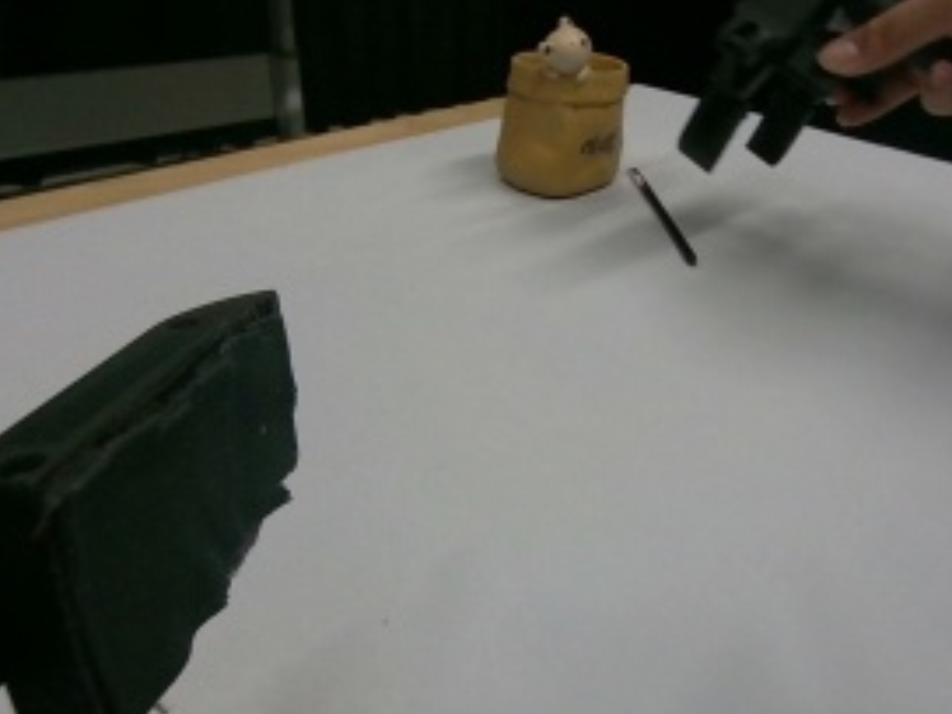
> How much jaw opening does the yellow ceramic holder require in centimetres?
7.4
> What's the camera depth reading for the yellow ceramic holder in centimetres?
46.1
